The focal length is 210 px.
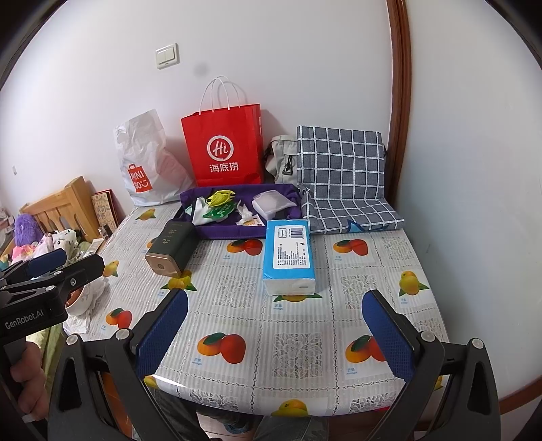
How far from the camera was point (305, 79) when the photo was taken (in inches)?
21.72

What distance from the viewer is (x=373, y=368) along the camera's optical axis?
0.252 metres

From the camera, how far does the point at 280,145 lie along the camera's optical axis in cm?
60.5

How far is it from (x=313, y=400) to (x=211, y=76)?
0.872 m

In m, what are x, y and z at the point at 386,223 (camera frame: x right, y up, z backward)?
(0.283, 0.019, -0.481)

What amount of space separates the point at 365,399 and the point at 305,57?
2.845 feet

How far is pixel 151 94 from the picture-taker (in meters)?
0.554

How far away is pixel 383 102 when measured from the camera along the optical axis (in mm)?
575

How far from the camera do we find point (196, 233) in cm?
48.3

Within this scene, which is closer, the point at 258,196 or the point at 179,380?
the point at 179,380

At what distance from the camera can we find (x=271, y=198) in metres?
0.555

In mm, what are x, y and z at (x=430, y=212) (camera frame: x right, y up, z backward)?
(479, 57, -515)

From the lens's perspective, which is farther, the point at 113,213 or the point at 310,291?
the point at 113,213

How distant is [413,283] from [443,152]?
0.376 meters

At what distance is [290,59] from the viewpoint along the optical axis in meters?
0.509

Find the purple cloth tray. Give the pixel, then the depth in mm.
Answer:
[234,229], 485 mm

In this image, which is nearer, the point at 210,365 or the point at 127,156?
the point at 210,365

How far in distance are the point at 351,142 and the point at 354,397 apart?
0.613 metres

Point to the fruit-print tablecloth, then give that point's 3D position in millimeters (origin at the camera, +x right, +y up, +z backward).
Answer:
[288,343], at (21, -183, -306)
